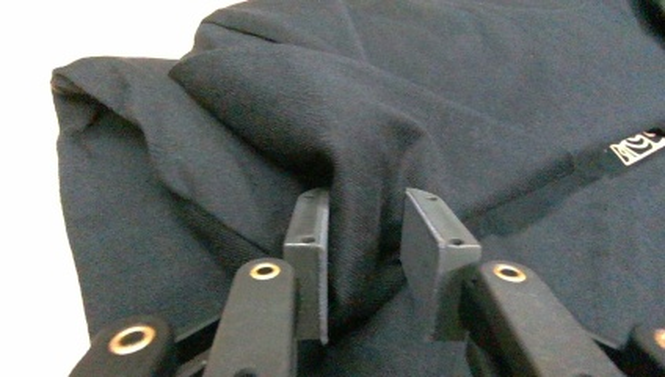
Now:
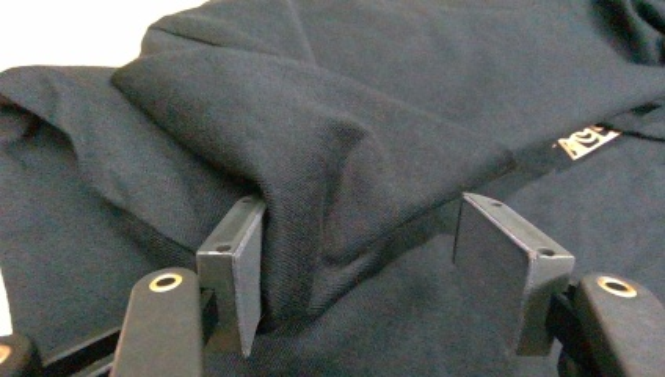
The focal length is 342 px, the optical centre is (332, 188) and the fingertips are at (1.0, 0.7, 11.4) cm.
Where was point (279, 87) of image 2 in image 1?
[345, 83]
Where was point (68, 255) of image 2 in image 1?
[132, 242]
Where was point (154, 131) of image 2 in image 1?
[216, 124]
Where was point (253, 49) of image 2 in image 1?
[308, 46]
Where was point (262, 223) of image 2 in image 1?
[329, 218]
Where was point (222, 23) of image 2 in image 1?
[277, 18]
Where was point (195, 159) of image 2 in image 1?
[255, 154]
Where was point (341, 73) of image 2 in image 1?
[391, 68]
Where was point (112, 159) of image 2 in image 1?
[179, 150]
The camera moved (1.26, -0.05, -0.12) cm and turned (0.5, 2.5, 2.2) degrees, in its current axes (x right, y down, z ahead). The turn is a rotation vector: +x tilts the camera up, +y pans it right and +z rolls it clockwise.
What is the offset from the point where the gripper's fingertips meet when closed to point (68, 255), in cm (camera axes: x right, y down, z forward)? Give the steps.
Same point in image 1: (132, 242)
Lens distortion: small
Corrected for the turn = (132, 242) rotated by (-0.5, -2.5, -2.2) degrees = (113, 255)
Disparity in x = 113 − 68 = 45 px
Pixels from centre = 113 − 332 = -219 px
Depth = (focal length × move right − pixels from centre × move ahead) ÷ disparity = (342 × 1.26 − (-219) × (-0.12)) ÷ 45 = (430.92 − 26.28) ÷ 45 = 404.64 ÷ 45 = 9.0 cm
Right of the camera ≈ -7.1 cm
Down from the camera ≈ 1.8 cm
Offset = (right, down, depth) − fingertips = (-7.1, 1.8, 9.0) − (1.0, 0.7, 11.4) = (-8.1, 1.1, -2.4) cm
Is that point where the fingertips would close? no
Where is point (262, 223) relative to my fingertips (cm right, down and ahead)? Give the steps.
Same point in image 1: (329, 218)
Lens distortion: small
Corrected for the turn = (329, 218) rotated by (-0.5, -2.5, -2.2) degrees = (315, 221)
Disparity in x = 315 − 262 = 53 px
Pixels from centre = 315 − 332 = -17 px
Depth = (focal length × move right − pixels from centre × move ahead) ÷ disparity = (342 × 1.26 − (-17) × (-0.12)) ÷ 53 = (430.92 − 2.04) ÷ 53 = 428.88 ÷ 53 = 8.1 cm
Right of the camera = (x − centre x) × depth ÷ focal length = (262 − 332) × 8.1 ÷ 342 = -1.7 cm
Down from the camera = (y − centre y) × depth ÷ focal length = (223 − 188) × 8.1 ÷ 342 = 0.8 cm
Offset = (right, down, depth) − fingertips = (-1.7, 0.8, 8.1) − (1.0, 0.7, 11.4) = (-2.7, 0.1, -3.3) cm
Is that point where the fingertips would close? maybe
